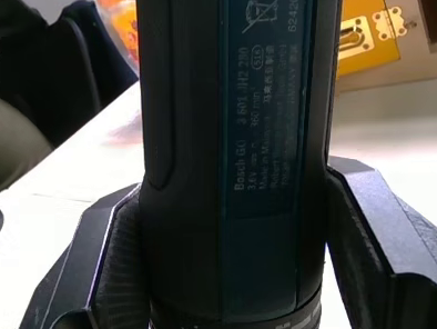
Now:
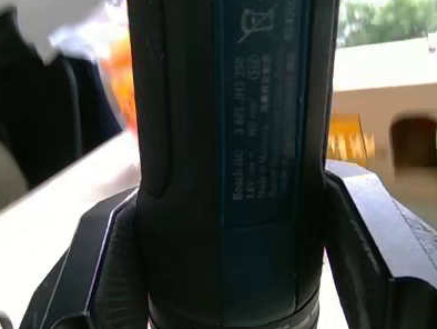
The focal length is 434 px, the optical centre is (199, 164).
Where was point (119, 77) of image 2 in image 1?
[119, 11]
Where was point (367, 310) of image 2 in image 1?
on the gripper
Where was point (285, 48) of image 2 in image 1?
on the gripper
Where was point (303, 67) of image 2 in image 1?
on the gripper
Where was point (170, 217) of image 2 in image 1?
on the gripper
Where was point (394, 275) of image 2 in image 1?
on the gripper
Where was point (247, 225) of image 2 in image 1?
on the gripper
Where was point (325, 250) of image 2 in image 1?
on the gripper
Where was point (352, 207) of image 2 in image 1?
on the gripper
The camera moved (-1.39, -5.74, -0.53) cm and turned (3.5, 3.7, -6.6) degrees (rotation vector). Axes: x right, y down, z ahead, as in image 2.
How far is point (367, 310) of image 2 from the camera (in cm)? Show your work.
Match in image 1: it moves with the camera, so can't triangulate
Depth by eye ≈ 6.6 cm
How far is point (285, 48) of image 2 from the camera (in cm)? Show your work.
Match in image 1: it moves with the camera, so can't triangulate
Depth by eye ≈ 6.3 cm
